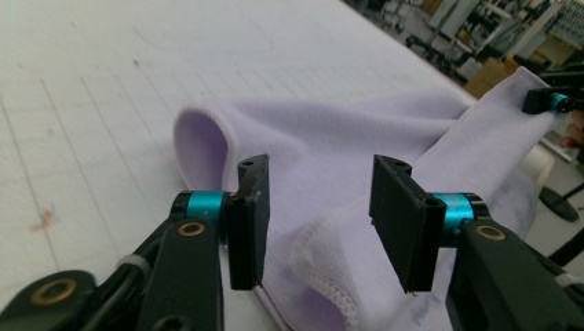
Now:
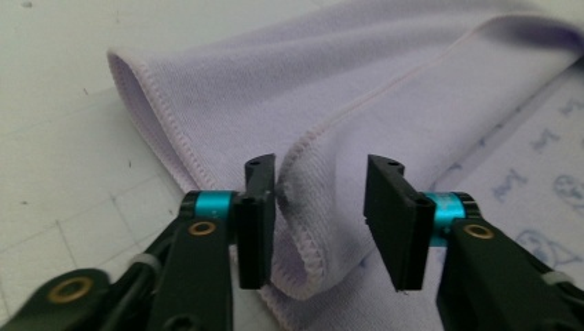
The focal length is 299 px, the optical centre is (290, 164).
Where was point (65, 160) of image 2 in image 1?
[51, 54]
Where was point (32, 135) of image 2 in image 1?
[28, 35]
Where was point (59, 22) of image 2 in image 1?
out of view
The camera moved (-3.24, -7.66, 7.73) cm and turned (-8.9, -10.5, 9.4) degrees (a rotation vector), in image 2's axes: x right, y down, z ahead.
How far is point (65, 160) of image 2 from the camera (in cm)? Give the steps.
Match in image 1: (51, 54)
Lens distortion: small
Without the rotation = (51, 54) rotated by (8.9, 10.5, -9.4) degrees = (103, 50)
Parallax in y = 50 - 160 = -110 px
Pixels from centre = 50 - 164 = -114 px
Depth = (focal length × move down - pixels from centre × move ahead) / parallax = (299 × (-7.66) - (-114) × 7.73) / (-110) = (-2290.34 - (-881.22)) / (-110) = -1409.12 / (-110) = 12.8 cm
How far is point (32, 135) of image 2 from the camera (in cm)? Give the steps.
Match in image 1: (28, 35)
Lens distortion: small
Without the rotation = (28, 35) rotated by (8.9, 10.5, -9.4) degrees = (80, 37)
Parallax in y = 37 - 135 = -98 px
Pixels from centre = 37 - 164 = -127 px
Depth = (focal length × move down - pixels from centre × move ahead) / parallax = (299 × (-7.66) - (-127) × 7.73) / (-98) = (-2290.34 - (-981.71)) / (-98) = -1308.63 / (-98) = 13.4 cm
